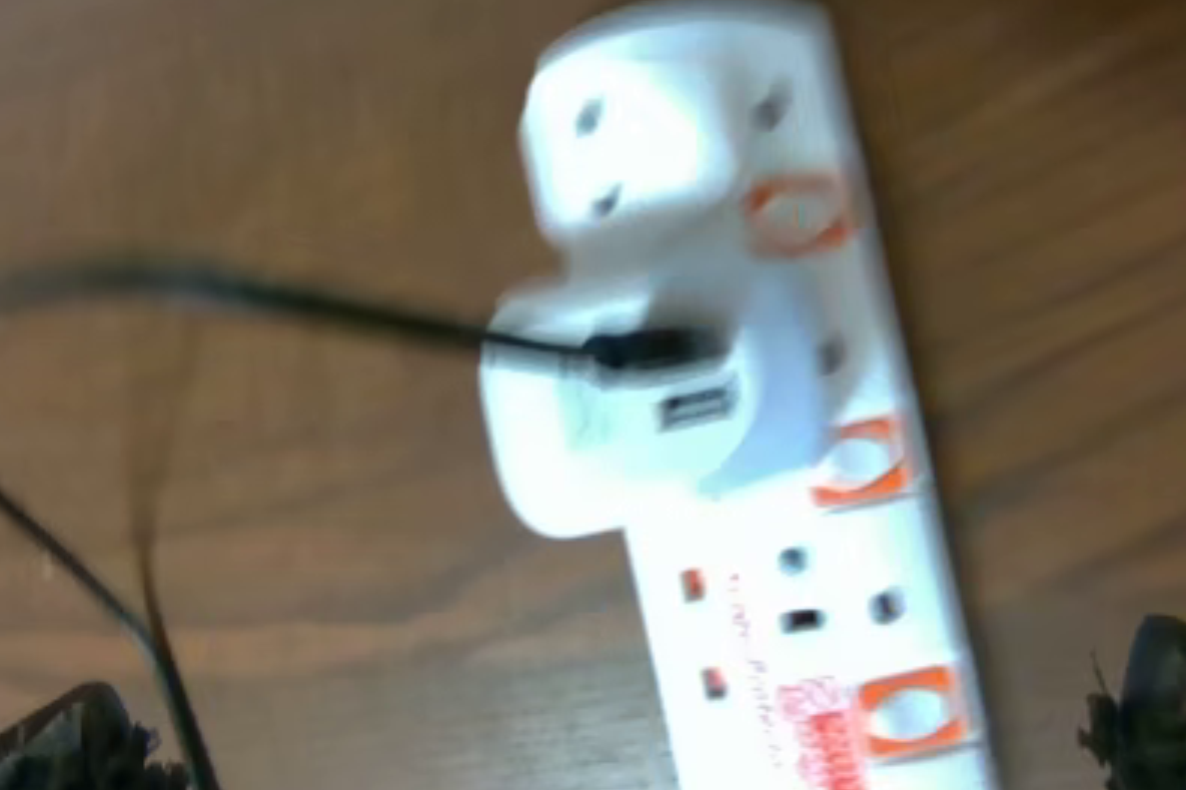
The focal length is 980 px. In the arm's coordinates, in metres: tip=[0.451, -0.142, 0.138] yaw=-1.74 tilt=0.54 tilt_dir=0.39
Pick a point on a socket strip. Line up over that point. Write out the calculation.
Socket strip: pixel (692, 148)
Where the gripper would land: (763, 557)
Gap right in the image ≈ -0.015 m
Gap up in the image ≈ 0.088 m
Image right, in the arm's axes = (cos(yaw), sin(yaw)) = (cos(-1.74), sin(-1.74)) = (-0.168, -0.986)
Image up, in the arm's axes = (-sin(yaw), cos(yaw)) = (0.986, -0.168)
Move = gap right × image right + gap up × image up = -0.015 × (-0.168, -0.986) + 0.088 × (0.986, -0.168) = (0.089, 0.000) m
New position = tip + move = (0.451, -0.142) + (0.089, 0.000) = (0.540, -0.142) m
Distance to move = √(0.089² + 0.000²) = 0.089 m
Lined up before the move (within 0.02 m)? 0.089 ≥ 0.02, so no
